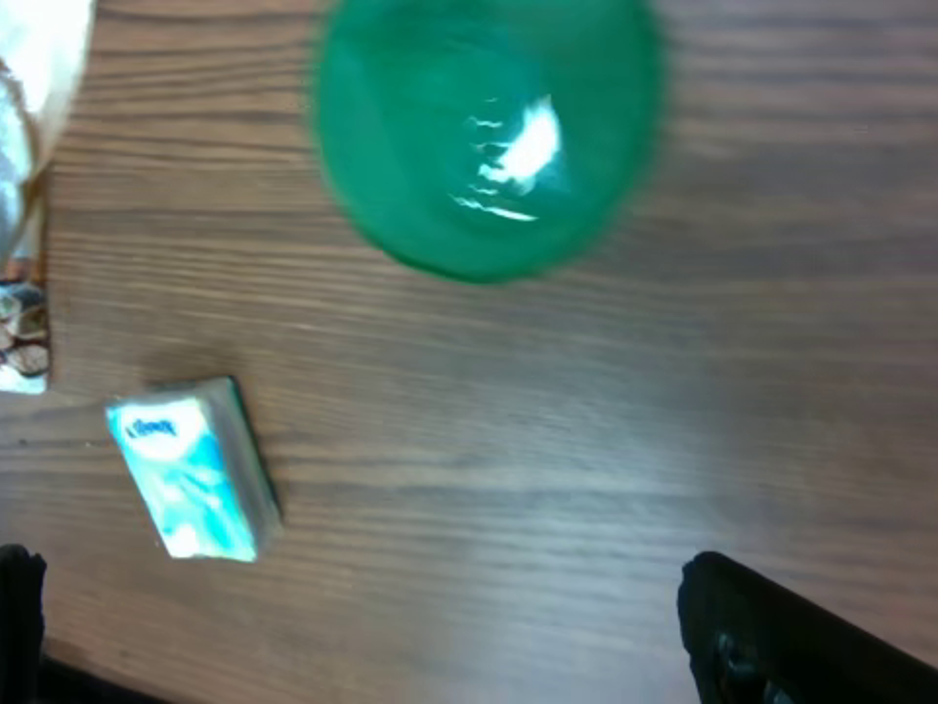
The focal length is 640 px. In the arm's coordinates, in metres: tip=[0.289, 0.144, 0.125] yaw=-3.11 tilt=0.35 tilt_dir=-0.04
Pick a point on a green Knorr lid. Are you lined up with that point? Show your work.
Green Knorr lid: at (489, 96)
Spot straight below the gripper: (516, 306)
Error right in the picture ≈ 0.002 m
Error up in the picture ≈ 0.066 m
Picture right, in the arm's axes = (cos(yaw), sin(yaw)) = (cos(-3.11), sin(-3.11)) = (-1.000, -0.032)
Picture up, in the arm's axes = (-sin(yaw), cos(yaw)) = (0.032, -1.000)
Move = error right × picture right + error up × picture up = 0.002 × (-1.000, -0.032) + 0.066 × (0.032, -1.000) = (0.000, -0.066) m
Goal = tip + move = (0.289, 0.144) + (0.000, -0.066) = (0.289, 0.078) m
Length of the move = √(0.000² + (-0.066)²) = 0.066 m
Lined up (within 0.02 m)? 0.066 ≥ 0.02, so no
